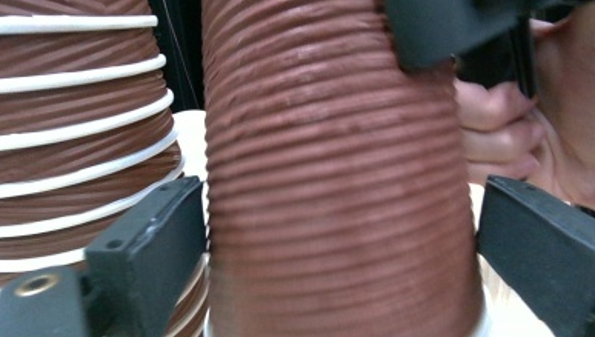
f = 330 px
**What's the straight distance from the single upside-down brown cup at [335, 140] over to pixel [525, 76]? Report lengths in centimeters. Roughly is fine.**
10 centimeters

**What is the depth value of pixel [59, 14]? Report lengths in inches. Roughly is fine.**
4 inches

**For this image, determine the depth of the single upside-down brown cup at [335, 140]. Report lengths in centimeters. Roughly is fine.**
8 centimeters

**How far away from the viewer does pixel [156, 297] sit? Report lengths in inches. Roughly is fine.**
3 inches

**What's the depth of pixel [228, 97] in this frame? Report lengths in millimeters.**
87 millimeters

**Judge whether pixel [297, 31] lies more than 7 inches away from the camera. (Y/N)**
N

